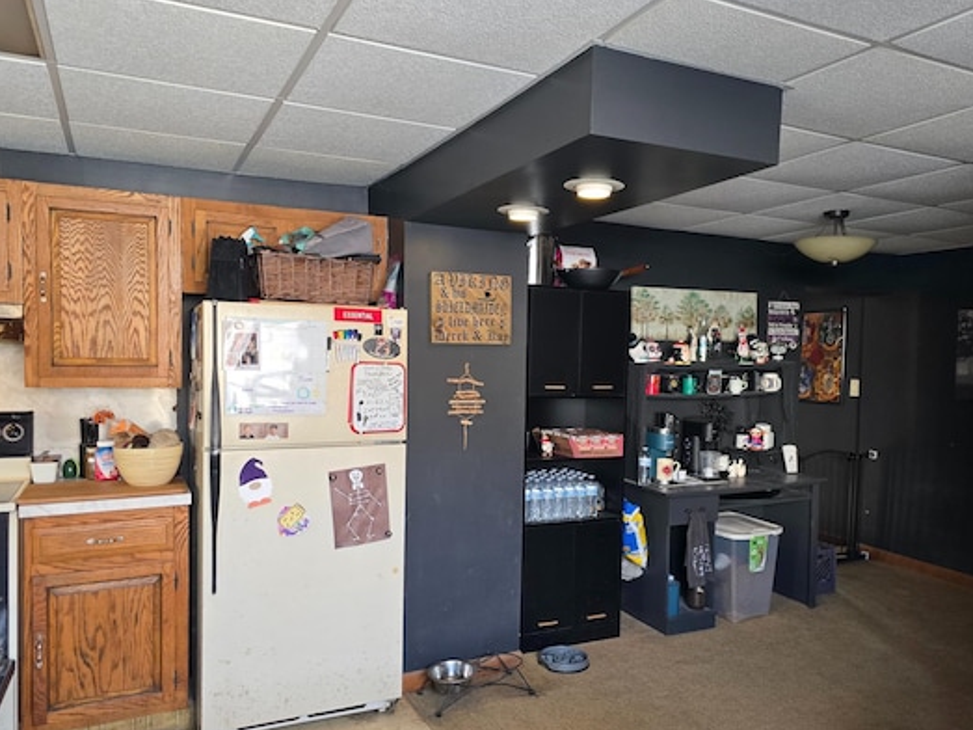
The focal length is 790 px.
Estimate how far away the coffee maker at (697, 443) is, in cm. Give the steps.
Edge pixels: (696, 418), (696, 475)
True size ≈ 34.9 cm
Size in pixels = 475 - 418 = 57 px
Distance from the camera = focal length * true size / size in pixels = 790 * 34.9 / 57 = 483.7 cm
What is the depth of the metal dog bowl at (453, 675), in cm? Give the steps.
Edge pixels: (426, 675), (474, 675)
True size ≈ 21.4 cm
Size in pixels = 474 - 426 = 48 px
Distance from the camera = focal length * true size / size in pixels = 790 * 21.4 / 48 = 352.2 cm
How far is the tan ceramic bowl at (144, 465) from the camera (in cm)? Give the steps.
Edge pixels: (114, 459), (183, 452)
True size ≈ 27.7 cm
Size in pixels = sqrt((183 - 114)^2 + (459 - 452)^2) = 69 px
Distance from the camera = focal length * true size / size in pixels = 790 * 27.7 / 69 = 317.1 cm
